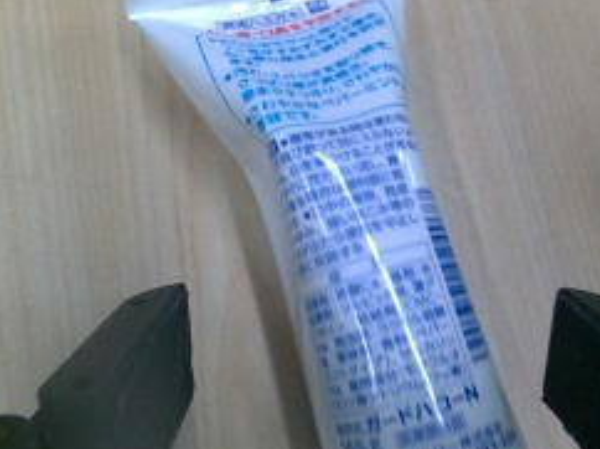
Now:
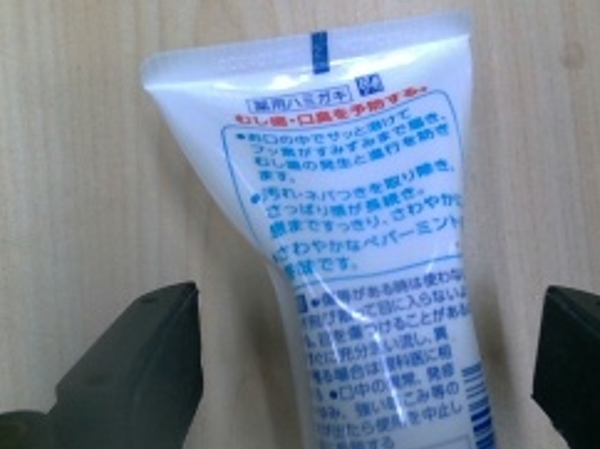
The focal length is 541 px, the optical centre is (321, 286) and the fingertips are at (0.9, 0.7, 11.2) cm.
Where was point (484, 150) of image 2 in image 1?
[424, 68]
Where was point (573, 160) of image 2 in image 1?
[503, 72]
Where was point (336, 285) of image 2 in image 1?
[301, 128]
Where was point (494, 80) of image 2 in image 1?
[426, 13]
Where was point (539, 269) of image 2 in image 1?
[485, 165]
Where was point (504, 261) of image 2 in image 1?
[454, 159]
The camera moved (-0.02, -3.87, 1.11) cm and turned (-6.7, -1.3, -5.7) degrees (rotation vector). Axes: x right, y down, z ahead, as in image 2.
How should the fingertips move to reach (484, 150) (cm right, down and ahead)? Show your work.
Same point in image 1: (424, 68)
Lens distortion: small
Without the rotation = (424, 68) rotated by (6.7, 1.3, 5.7) degrees = (469, 2)
Disparity in y = 2 − 150 = -148 px
Pixels from centre = 2 − 286 = -284 px
Depth = (focal length × move down − pixels from centre × move ahead) ÷ disparity = (541 × (-3.87) − (-284) × 1.11) ÷ (-148) = (-2093.67 − (-315.24)) ÷ (-148) = -1778.43 ÷ (-148) = 12.0 cm
Right of the camera = (x − centre x) × depth ÷ focal length = (484 − 321) × 12.0 ÷ 541 = 3.6 cm
Down from the camera = (y − centre y) × depth ÷ focal length = (150 − 286) × 12.0 ÷ 541 = -3.0 cm
From the fingertips = (right, down, depth) − fingertips = (3.6, -3.0, 12.0) − (0.9, 0.7, 11.2) = (2.7, -3.7, 0.8) cm
Would the fingertips close on that exact spot? no
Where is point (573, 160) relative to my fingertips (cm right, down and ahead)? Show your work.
Same point in image 1: (503, 72)
Lens distortion: small
Without the rotation = (503, 72) rotated by (6.7, 1.3, 5.7) degrees = (552, 14)
Disparity in y = 14 − 160 = -146 px
Pixels from centre = 14 − 286 = -272 px
Depth = (focal length × move down − pixels from centre × move ahead) ÷ disparity = (541 × (-3.87) − (-272) × 1.11) ÷ (-146) = (-2093.67 − (-301.92)) ÷ (-146) = -1791.75 ÷ (-146) = 12.3 cm
Right of the camera = (x − centre x) × depth ÷ focal length = (573 − 321) × 12.3 ÷ 541 = 5.7 cm
Down from the camera = (y − centre y) × depth ÷ focal length = (160 − 286) × 12.3 ÷ 541 = -2.9 cm
From the fingertips = (right, down, depth) − fingertips = (5.7, -2.9, 12.3) − (0.9, 0.7, 11.2) = (4.8, -3.6, 1.1) cm
Would the fingertips close on that exact spot? no
